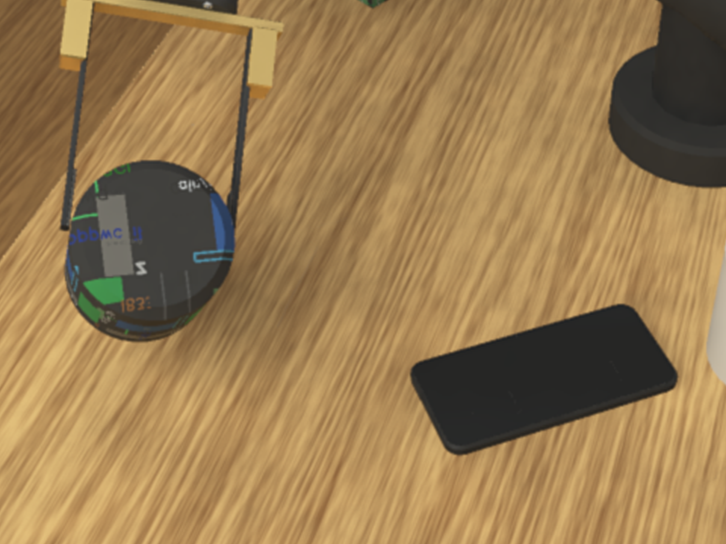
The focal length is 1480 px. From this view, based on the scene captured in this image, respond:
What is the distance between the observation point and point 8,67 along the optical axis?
263.0 cm

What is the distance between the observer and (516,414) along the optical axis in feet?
2.766

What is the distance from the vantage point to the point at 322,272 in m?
0.941

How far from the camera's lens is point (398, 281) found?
93.4 cm

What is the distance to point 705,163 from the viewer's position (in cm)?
96.8

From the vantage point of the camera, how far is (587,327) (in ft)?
2.918

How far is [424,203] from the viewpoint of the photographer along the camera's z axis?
98.5 cm

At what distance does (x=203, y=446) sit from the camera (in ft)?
2.772

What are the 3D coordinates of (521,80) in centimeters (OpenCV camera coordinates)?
(11.5, -13.9, 107.6)

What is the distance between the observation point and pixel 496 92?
106.7 cm
